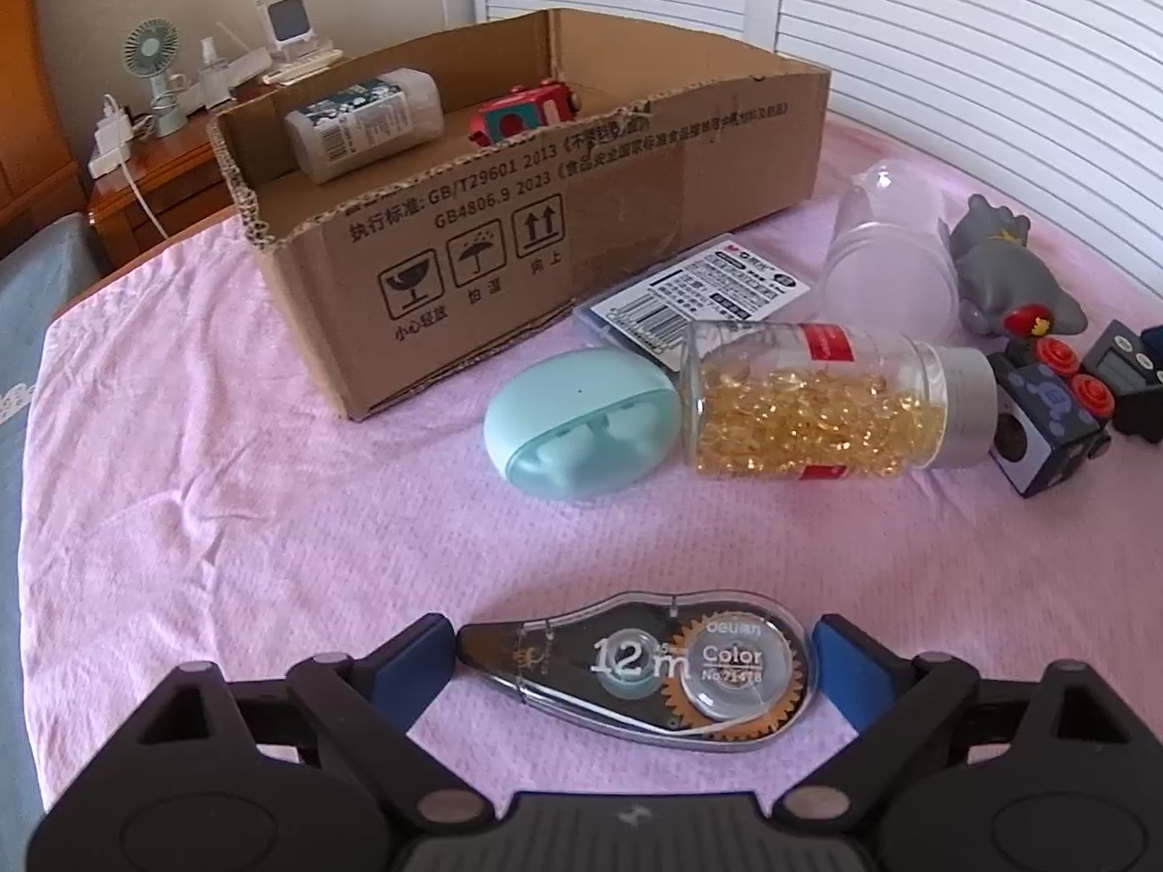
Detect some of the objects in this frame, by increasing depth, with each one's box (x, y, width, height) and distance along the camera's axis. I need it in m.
cardboard box: [210, 10, 619, 409], 0.172 m
teal oval pill case: [484, 348, 198, 153], 0.174 m
clear plastic cup: [818, 160, 141, 183], 0.195 m
gray plush toy: [949, 194, 138, 143], 0.200 m
white labeled flat package: [576, 238, 233, 136], 0.233 m
red toy car: [469, 78, 112, 69], 0.270 m
white plastic bottle: [284, 68, 160, 116], 0.278 m
wooden nightstand: [88, 84, 182, 184], 0.578 m
white plastic bottle: [199, 37, 34, 73], 0.692 m

